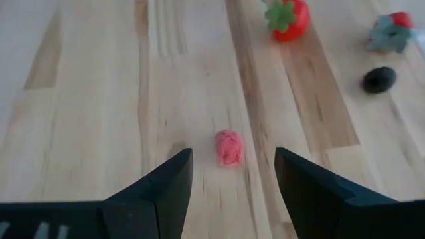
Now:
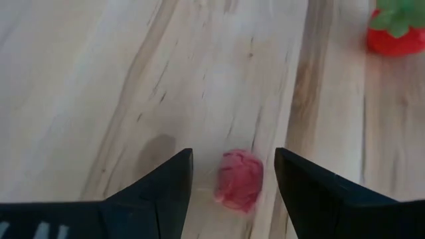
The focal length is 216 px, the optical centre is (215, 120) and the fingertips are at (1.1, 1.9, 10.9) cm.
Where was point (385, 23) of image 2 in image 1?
[275, 25]
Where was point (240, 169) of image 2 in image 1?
[225, 140]
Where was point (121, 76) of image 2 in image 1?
[135, 119]
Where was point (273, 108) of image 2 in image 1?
[234, 100]
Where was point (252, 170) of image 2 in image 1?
[233, 137]
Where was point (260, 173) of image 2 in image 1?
[238, 138]
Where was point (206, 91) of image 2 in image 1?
[190, 107]
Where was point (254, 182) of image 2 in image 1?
[236, 144]
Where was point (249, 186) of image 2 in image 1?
[234, 147]
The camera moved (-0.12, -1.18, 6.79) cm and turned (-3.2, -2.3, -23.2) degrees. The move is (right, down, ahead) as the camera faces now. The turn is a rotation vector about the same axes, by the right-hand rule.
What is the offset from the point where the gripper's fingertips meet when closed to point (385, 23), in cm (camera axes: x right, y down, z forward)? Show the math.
Match in image 1: (275, 25)
Lens distortion: small
With the camera's turn undone = (275, 25) rotated by (3.2, 2.3, 23.2) degrees = (322, 44)
Parallax in x = 322 - 385 = -63 px
Pixels from centre = 322 - 215 = 107 px
Depth = (focal length · move right - pixels from centre · move ahead) / parallax = (216 · (-0.12) - 107 · 6.79) / (-63) = (-25.92 - 726.53) / (-63) = -752.45 / (-63) = 11.9 cm
Right of the camera = (x - centre x) · depth / focal length = (385 - 215) · 11.9 / 216 = 9.4 cm
Down from the camera = (y - centre y) · depth / focal length = (23 - 120) · 11.9 / 216 = -5.3 cm
Offset = (right, down, depth) - fingertips = (9.4, -5.3, 11.9) - (1.1, 1.9, 10.9) = (8.3, -7.2, 1.0) cm
Between the fingers? no
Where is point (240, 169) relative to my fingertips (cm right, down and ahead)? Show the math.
Match in image 1: (225, 140)
Lens distortion: small
With the camera's turn undone = (225, 140) rotated by (3.2, 2.3, 23.2) degrees = (227, 132)
Parallax in y = 132 - 169 = -37 px
Pixels from centre = 132 - 120 = 12 px
Depth = (focal length · move down - pixels from centre · move ahead) / parallax = (216 · (-1.18) - 12 · 6.79) / (-37) = (-254.88 - 81.48) / (-37) = -336.36 / (-37) = 9.1 cm
Right of the camera = (x - centre x) · depth / focal length = (240 - 215) · 9.1 / 216 = 1.1 cm
Down from the camera = (y - centre y) · depth / focal length = (169 - 120) · 9.1 / 216 = 2.1 cm
Offset = (right, down, depth) - fingertips = (1.1, 2.1, 9.1) - (1.1, 1.9, 10.9) = (0.0, 0.2, -1.8) cm
Between the fingers? yes
